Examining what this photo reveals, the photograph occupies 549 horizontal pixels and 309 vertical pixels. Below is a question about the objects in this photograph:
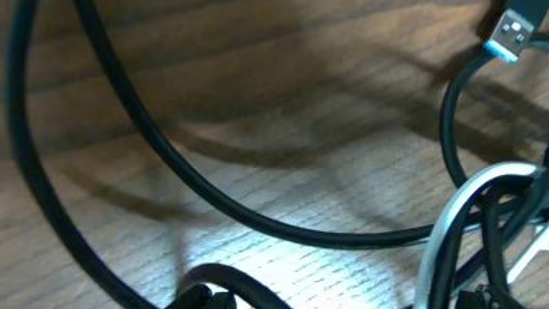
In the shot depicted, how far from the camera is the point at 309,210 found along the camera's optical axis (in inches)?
5.90

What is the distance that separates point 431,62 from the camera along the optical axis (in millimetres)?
148

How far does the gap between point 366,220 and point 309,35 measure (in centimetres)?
6.3

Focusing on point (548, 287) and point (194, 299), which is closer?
point (194, 299)

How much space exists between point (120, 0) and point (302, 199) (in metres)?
0.079

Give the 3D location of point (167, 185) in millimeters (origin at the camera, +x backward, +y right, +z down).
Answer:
(-143, -31, 9)

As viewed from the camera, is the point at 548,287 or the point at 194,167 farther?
the point at 548,287

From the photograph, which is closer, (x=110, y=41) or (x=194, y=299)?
(x=194, y=299)

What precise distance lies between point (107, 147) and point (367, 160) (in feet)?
0.258

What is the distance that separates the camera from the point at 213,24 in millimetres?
139

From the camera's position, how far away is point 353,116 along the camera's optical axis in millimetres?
147

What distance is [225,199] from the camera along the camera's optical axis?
0.143 m

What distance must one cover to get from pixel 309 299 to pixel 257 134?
2.29 inches

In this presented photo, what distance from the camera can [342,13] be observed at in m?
0.142

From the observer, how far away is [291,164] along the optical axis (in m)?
0.147

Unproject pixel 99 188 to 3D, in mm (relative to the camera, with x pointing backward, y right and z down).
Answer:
(-141, -49, 10)

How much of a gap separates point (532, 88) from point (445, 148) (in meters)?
0.043

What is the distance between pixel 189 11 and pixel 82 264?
7.9 centimetres

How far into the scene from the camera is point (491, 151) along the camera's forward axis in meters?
0.155

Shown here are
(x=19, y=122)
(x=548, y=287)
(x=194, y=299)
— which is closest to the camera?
(x=194, y=299)

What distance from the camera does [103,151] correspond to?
5.51 inches

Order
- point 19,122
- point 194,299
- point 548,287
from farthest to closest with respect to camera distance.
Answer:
point 548,287, point 19,122, point 194,299

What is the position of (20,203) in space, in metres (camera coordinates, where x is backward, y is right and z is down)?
(-0.139, -0.070, 0.014)
